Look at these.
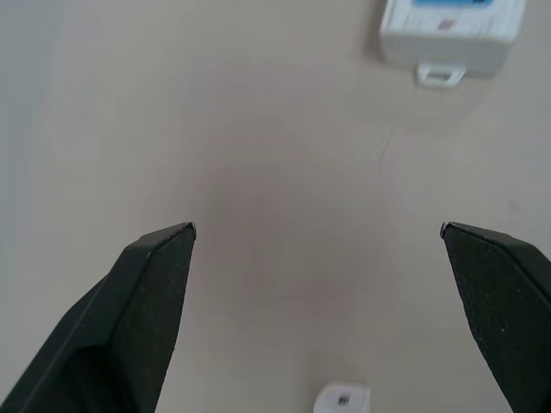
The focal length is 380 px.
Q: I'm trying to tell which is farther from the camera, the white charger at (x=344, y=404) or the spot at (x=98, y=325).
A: the white charger at (x=344, y=404)
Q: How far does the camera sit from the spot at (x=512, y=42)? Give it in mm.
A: approximately 157mm
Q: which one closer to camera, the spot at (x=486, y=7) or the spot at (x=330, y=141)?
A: the spot at (x=486, y=7)
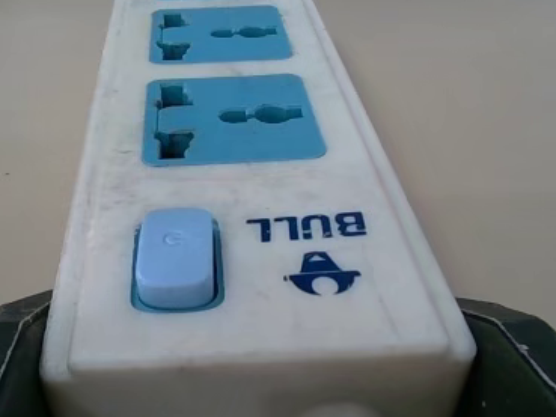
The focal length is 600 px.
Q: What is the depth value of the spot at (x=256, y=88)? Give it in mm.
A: approximately 125mm
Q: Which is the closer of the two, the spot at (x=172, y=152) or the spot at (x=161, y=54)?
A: the spot at (x=172, y=152)
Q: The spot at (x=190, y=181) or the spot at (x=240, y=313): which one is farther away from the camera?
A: the spot at (x=190, y=181)
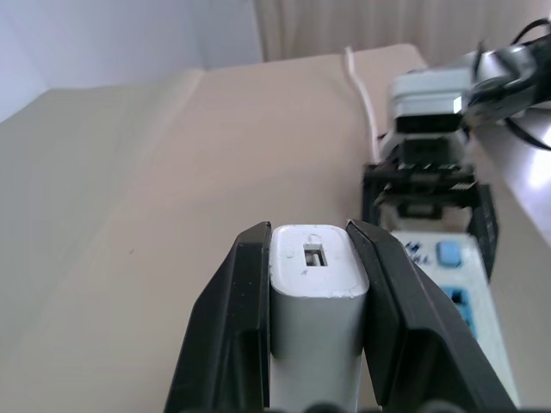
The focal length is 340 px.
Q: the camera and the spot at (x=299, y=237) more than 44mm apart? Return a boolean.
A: true
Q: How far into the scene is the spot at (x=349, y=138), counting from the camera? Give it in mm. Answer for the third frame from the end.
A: approximately 203mm
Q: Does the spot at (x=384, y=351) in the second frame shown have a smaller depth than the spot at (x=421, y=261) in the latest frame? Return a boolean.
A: true
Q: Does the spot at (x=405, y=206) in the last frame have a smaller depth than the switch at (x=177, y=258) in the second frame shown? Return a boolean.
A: false
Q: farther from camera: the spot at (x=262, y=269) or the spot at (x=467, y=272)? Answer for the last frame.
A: the spot at (x=467, y=272)
